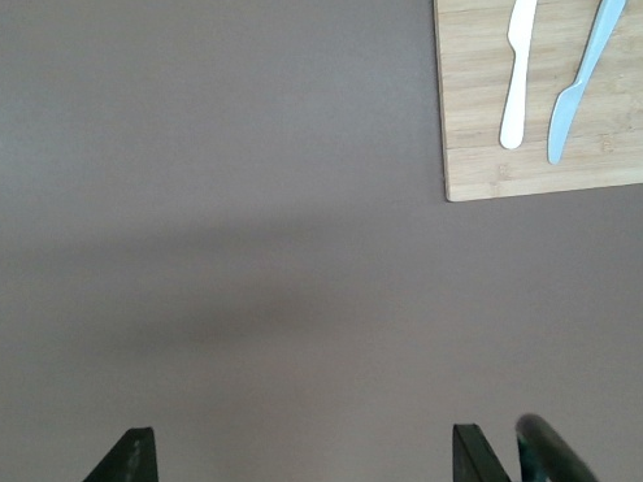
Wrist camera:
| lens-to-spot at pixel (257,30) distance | 50.9 centimeters |
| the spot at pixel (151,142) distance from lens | 53.2 centimeters |
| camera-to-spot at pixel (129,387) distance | 58.0 centimeters |
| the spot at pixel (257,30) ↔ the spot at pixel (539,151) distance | 31.2 centimeters |
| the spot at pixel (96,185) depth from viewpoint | 54.1 centimeters |
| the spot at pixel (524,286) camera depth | 54.6 centimeters |
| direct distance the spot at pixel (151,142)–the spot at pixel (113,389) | 28.5 centimeters |
